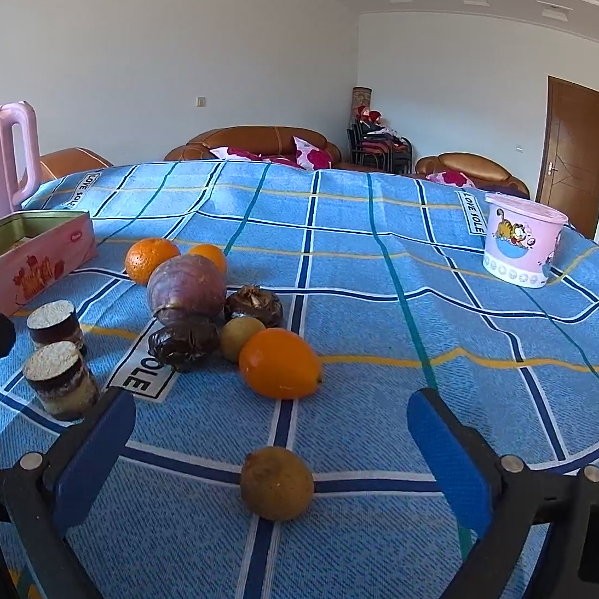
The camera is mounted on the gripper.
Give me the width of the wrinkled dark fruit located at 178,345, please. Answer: 24 mm
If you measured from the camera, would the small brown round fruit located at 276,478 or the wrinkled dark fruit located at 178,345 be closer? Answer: the small brown round fruit
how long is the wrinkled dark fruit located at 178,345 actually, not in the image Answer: 36 mm
